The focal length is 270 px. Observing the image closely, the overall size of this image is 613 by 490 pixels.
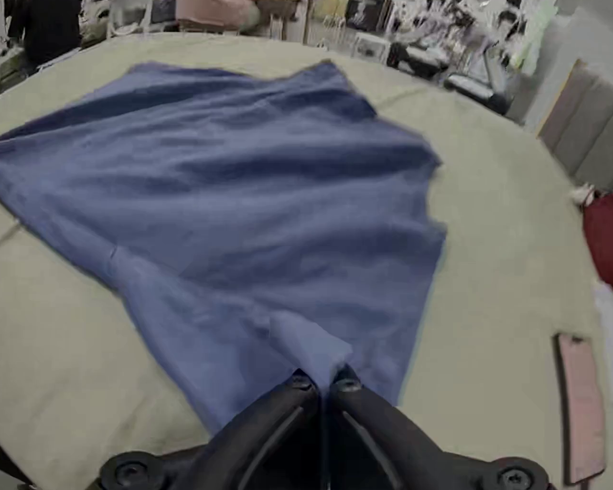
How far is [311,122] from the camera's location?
1.054 ft

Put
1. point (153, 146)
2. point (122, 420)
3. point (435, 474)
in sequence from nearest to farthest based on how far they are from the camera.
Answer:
point (435, 474)
point (122, 420)
point (153, 146)

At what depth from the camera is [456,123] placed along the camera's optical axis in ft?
1.572

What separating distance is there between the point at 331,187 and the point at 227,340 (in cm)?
16.6

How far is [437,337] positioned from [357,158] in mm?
194

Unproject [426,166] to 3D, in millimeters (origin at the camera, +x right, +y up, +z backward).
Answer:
(148, 99, -307)

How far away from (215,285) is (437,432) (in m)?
0.167

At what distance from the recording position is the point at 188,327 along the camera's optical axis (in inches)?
5.53

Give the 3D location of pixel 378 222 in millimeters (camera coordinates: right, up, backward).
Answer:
(60, 19, -222)

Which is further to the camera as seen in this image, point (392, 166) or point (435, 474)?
point (392, 166)

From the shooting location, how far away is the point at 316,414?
86 mm

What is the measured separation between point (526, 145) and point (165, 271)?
2.793ft

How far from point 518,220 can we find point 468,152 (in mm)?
161

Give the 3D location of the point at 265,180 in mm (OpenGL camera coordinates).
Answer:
(-36, 57, -236)

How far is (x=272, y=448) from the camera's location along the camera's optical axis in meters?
0.062

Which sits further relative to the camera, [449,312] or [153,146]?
[153,146]

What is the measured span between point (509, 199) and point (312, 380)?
15.44 inches

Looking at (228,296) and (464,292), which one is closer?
(228,296)

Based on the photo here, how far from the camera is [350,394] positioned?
8.0 centimetres

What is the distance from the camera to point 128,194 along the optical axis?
0.194m

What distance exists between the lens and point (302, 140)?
277 millimetres

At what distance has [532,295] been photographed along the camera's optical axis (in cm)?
21.3

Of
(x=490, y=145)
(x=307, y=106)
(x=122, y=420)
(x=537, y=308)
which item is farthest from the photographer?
(x=490, y=145)
